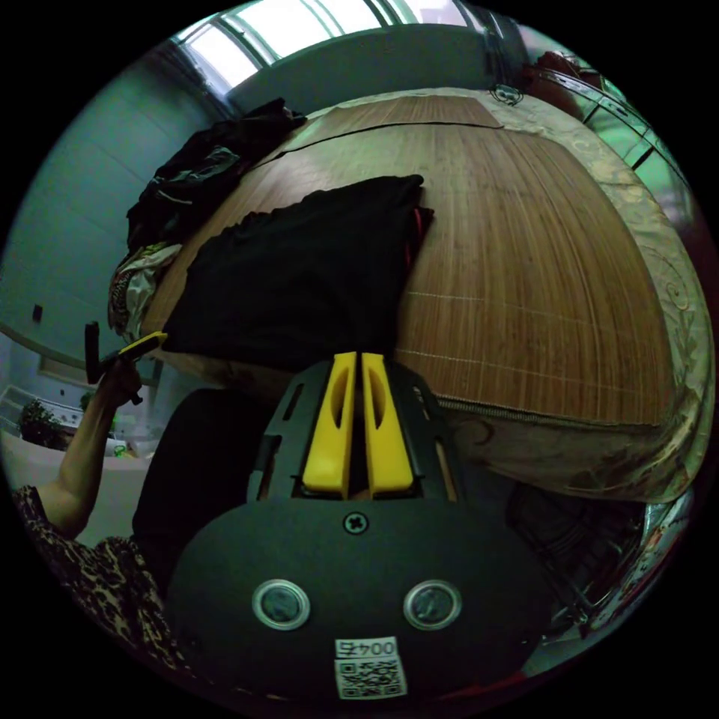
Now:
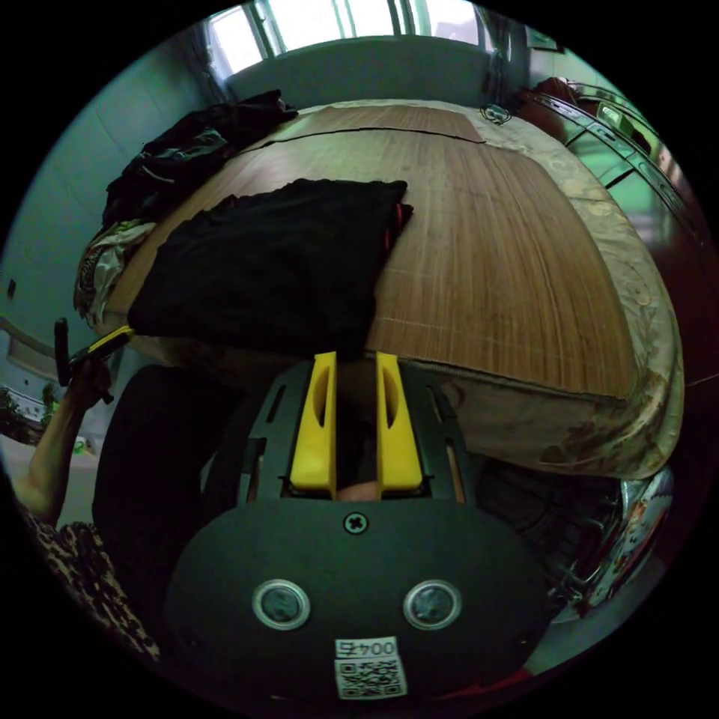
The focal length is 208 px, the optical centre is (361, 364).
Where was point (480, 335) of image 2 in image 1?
[513, 367]
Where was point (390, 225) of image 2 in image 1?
[410, 236]
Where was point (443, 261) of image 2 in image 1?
[472, 279]
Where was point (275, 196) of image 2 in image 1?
[292, 211]
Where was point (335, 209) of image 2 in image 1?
[352, 224]
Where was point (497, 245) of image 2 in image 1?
[531, 252]
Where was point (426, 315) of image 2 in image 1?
[454, 346]
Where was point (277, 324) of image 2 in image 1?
[300, 360]
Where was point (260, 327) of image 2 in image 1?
[284, 362]
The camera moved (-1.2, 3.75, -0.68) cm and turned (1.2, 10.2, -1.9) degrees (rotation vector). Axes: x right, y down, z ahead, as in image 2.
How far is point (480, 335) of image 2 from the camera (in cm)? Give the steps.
Match in image 1: (513, 367)
Lens distortion: too large to triangulate
Depth by eye ≈ 18.1 cm
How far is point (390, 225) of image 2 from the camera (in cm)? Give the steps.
Match in image 1: (410, 236)
Lens distortion: too large to triangulate
Depth by eye ≈ 22.2 cm
